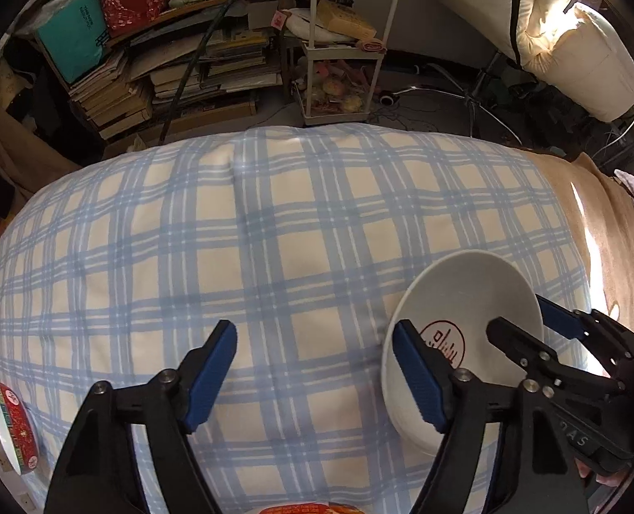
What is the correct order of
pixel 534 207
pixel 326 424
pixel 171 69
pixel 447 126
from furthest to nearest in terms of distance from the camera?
pixel 447 126, pixel 171 69, pixel 534 207, pixel 326 424

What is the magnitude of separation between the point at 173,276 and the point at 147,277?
2.2 centimetres

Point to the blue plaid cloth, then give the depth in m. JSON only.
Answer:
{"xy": [278, 256], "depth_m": 0.162}

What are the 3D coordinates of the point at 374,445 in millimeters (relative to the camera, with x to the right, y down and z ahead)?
(36, 118, 125)

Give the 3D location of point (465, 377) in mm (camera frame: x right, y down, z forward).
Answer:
(50, 40, 68)

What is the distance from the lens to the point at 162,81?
51.5 cm

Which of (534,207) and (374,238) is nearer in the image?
(374,238)

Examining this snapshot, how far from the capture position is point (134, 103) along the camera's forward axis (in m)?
0.524

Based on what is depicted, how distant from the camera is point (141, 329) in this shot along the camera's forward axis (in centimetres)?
13.6

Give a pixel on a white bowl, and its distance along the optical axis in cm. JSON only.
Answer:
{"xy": [465, 314], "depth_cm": 14.7}

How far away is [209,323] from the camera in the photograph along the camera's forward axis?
0.481 feet

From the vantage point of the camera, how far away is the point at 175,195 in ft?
0.555

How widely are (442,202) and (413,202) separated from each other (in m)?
0.029

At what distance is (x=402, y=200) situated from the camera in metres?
0.179

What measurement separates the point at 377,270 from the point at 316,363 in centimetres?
6.9

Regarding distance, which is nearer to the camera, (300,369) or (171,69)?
(300,369)

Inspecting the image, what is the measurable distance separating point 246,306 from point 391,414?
0.104 m

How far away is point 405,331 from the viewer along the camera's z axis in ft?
0.322

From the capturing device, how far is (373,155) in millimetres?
196

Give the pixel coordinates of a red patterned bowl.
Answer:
[12,426]
